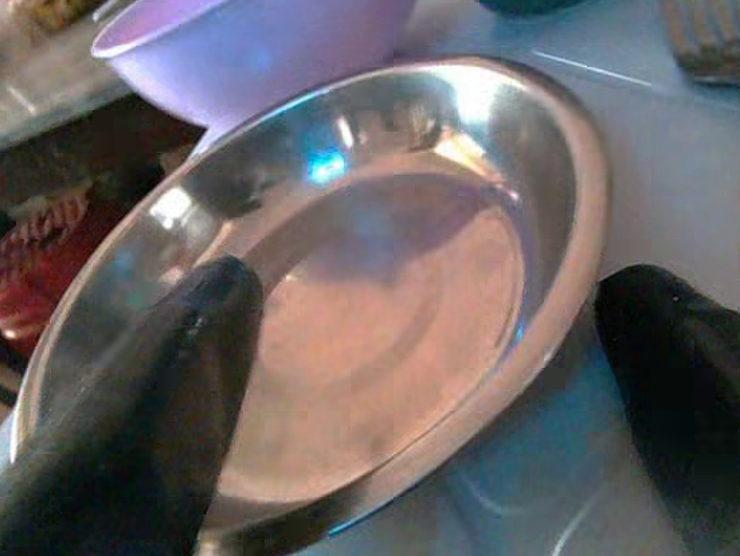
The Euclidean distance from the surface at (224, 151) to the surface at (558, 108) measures 10.9 centimetres.
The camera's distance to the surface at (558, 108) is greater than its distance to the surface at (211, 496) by 3.2 centimetres.
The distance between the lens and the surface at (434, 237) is 14.4 centimetres.
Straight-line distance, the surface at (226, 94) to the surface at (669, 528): 17.7 centimetres.
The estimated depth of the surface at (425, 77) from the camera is 14.8 centimetres.
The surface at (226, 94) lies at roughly 19.0 centimetres from the camera.
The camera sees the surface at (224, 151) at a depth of 17.8 centimetres.
